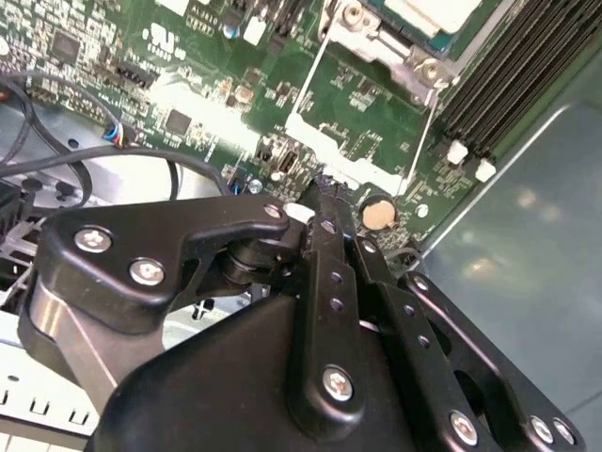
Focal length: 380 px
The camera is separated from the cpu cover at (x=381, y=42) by 0.169 m.
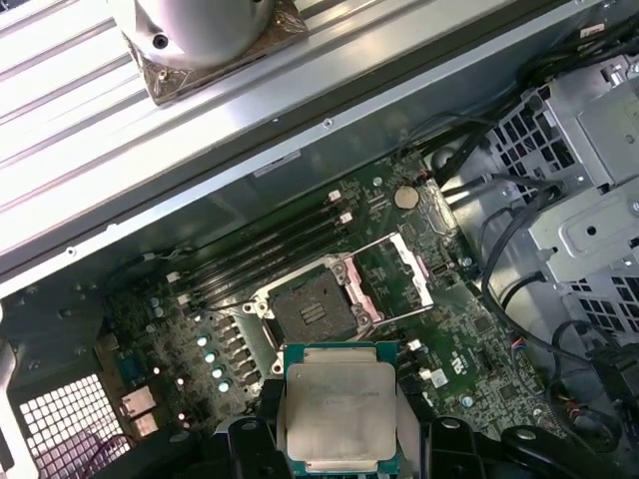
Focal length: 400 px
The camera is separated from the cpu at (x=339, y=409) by 0.153 m.
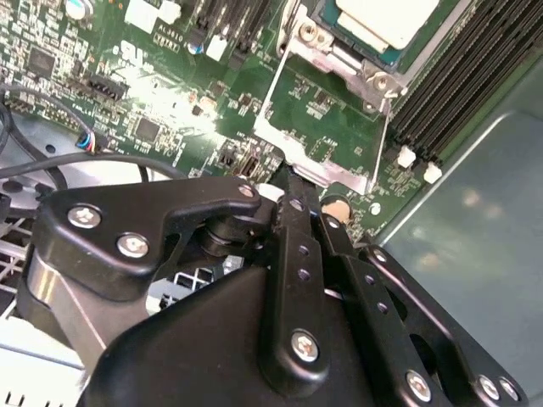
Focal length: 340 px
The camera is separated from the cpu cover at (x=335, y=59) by 0.166 m.
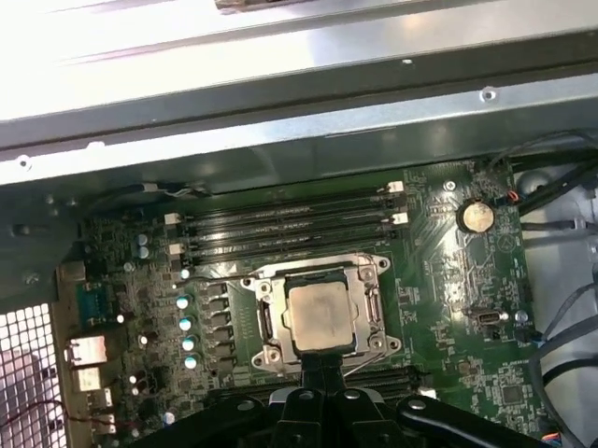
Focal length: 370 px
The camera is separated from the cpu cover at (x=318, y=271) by 0.251 m.
